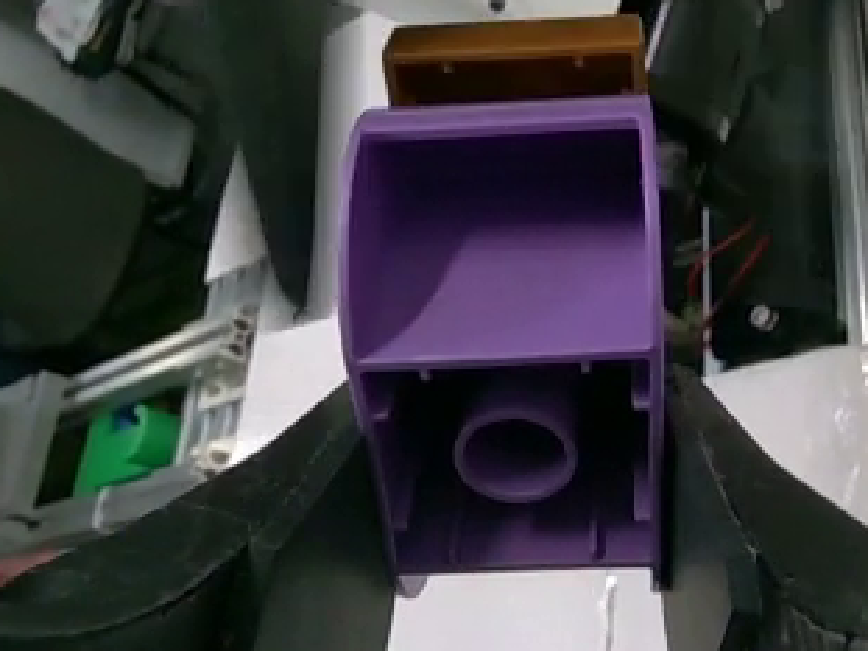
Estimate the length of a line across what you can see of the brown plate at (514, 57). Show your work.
Actual span ≈ 3.1 cm
Opposite edges: (383, 69), (642, 52)
Span in the image = sqrt((642 - 383)^2 + (69 - 52)^2) = 260 px
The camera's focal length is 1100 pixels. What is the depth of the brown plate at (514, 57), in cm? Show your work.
Depth = focal length * actual span / span in the image = 1100 * 3.1 / 260 = 13.1 cm
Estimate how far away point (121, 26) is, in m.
2.381
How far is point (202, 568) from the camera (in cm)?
7.8
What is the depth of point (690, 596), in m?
0.099
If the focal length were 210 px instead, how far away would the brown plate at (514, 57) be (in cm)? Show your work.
Depth = focal length * actual span / span in the image = 210 * 3.1 / 260 = 2.5 cm
